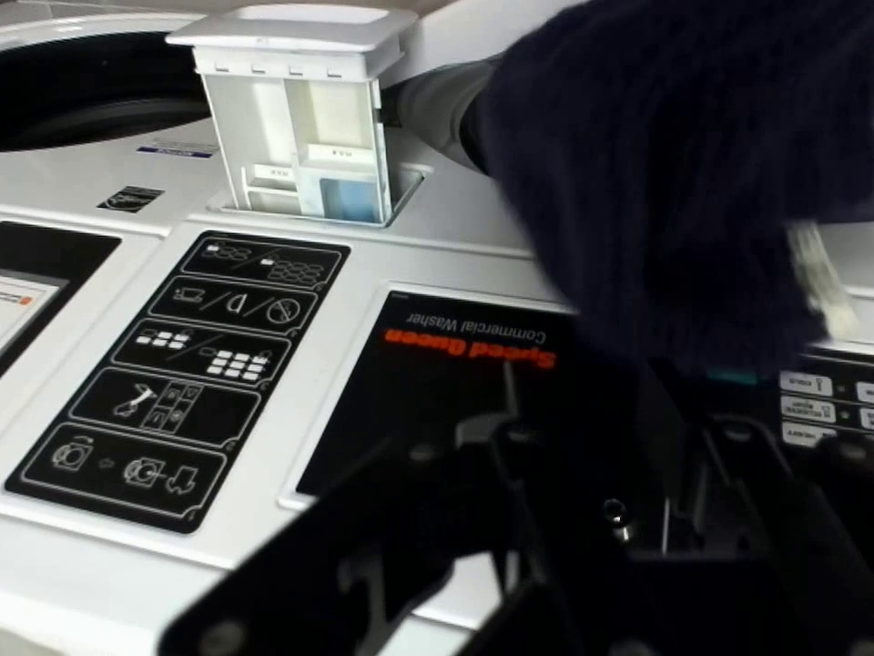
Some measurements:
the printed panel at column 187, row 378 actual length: 19.6 cm.
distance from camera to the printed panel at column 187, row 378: 36.5 cm.
